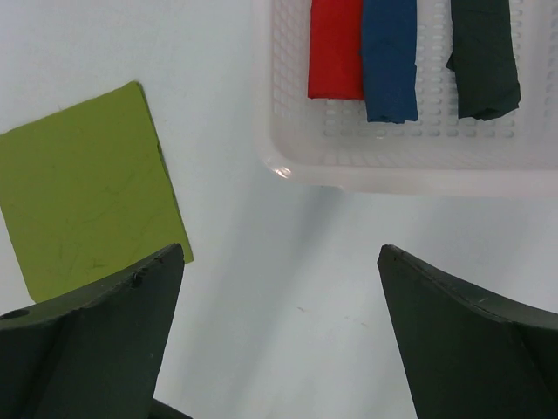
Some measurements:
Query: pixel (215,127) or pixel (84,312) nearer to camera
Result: Pixel (84,312)
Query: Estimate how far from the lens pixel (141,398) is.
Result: 4 inches
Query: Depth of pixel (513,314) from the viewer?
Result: 3 inches
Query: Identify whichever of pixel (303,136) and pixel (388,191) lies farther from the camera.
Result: Pixel (303,136)
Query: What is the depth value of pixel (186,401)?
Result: 15 inches
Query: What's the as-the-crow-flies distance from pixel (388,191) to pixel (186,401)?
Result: 13 inches
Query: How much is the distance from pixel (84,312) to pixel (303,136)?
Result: 9 inches
